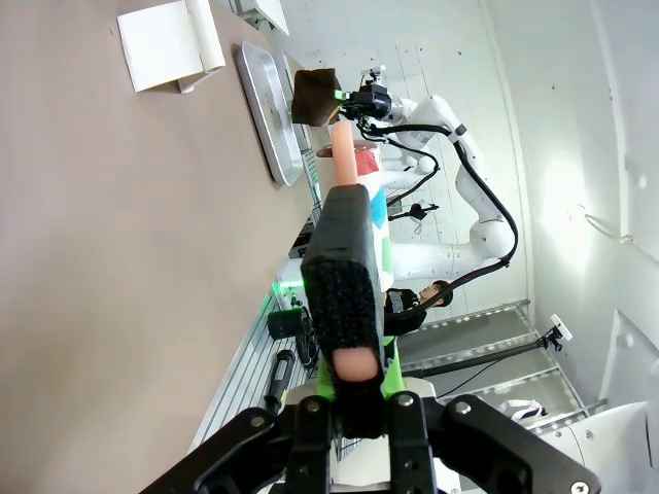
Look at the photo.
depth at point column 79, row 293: 0.8 ft
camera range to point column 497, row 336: 13.8 ft
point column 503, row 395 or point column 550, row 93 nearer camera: point column 550, row 93
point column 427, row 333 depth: 15.4 ft
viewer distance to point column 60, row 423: 0.6 ft
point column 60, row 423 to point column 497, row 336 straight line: 15.1 ft
